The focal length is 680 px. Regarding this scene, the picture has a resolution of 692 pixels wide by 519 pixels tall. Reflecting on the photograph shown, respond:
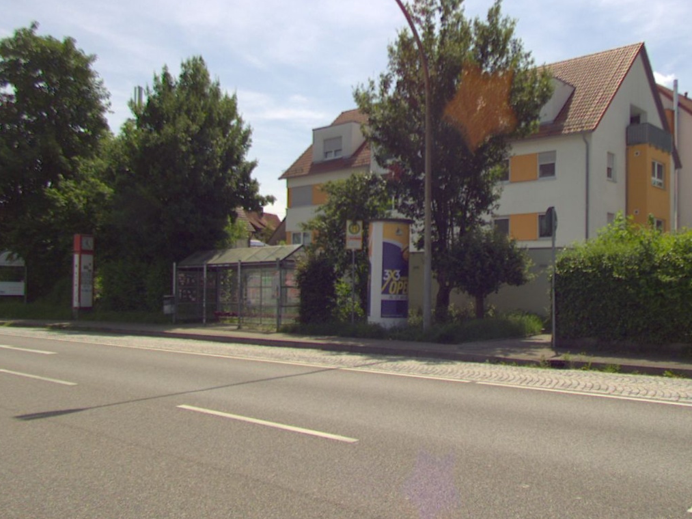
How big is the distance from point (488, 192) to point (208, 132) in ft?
41.9

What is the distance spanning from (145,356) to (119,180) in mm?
12990

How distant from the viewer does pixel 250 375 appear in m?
11.6

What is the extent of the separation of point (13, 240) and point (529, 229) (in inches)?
964

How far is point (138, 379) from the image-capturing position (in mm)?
11250

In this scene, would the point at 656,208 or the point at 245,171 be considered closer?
the point at 245,171

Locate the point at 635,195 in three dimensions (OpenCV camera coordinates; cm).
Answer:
(1405, -302, 3247)

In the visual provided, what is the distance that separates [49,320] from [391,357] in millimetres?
20831

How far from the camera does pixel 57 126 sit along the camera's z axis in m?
38.3

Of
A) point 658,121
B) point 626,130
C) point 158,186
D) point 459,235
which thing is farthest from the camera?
point 658,121

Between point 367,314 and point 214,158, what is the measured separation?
900cm

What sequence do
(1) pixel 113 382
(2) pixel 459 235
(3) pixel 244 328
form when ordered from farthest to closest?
(3) pixel 244 328, (2) pixel 459 235, (1) pixel 113 382

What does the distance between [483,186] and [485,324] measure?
432 cm

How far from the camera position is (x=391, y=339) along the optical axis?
17.8 metres

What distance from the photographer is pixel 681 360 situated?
40.1ft

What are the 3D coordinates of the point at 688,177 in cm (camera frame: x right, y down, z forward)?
(2219, -514, 4315)

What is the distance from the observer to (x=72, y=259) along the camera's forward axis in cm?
2989

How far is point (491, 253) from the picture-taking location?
1756cm

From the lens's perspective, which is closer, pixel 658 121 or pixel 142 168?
pixel 142 168

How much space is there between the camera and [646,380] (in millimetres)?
10539

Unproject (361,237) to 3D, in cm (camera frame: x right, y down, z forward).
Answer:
(46, -60, 1990)

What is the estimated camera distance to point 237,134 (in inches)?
1092

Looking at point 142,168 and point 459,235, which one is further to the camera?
point 142,168
